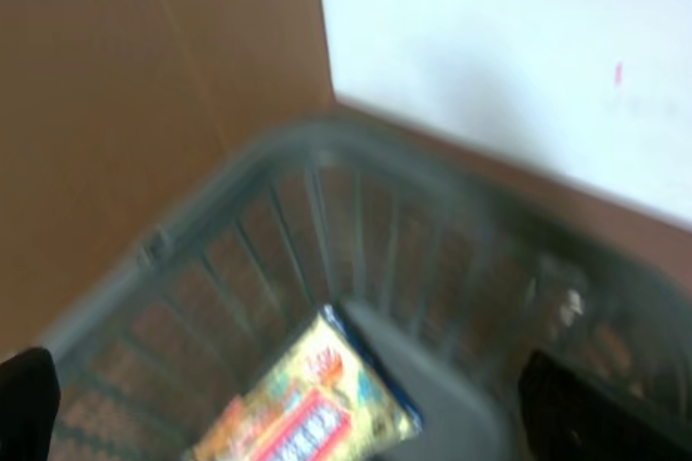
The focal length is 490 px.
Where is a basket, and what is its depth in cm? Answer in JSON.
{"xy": [337, 217], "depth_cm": 41.3}
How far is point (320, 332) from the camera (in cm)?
49.6
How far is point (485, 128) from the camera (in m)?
0.619
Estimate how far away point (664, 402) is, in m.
0.237
